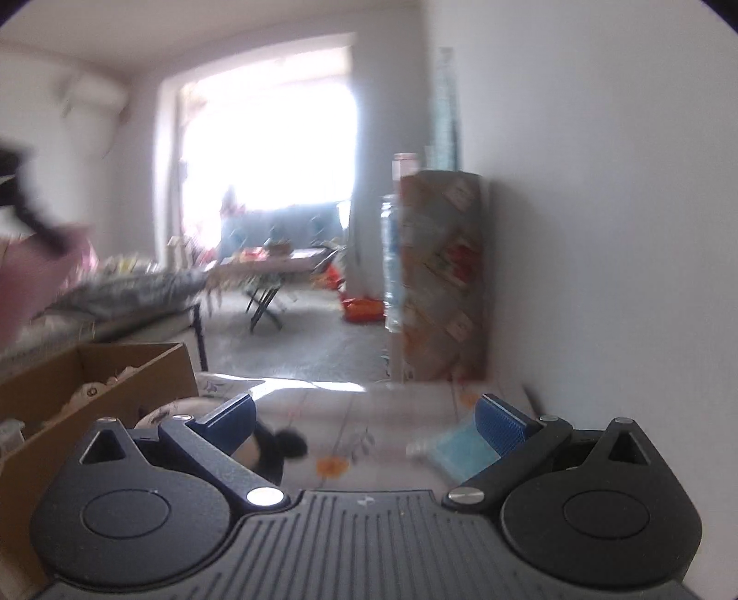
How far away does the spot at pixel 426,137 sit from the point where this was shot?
~2.238 m
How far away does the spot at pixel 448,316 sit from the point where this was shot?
~0.710 m
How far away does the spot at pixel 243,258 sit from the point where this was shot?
~2.572 m
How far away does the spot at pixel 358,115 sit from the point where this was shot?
~2.307 m
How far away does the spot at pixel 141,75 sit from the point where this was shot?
~2.241 m
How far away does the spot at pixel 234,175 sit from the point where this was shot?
~3.364 m
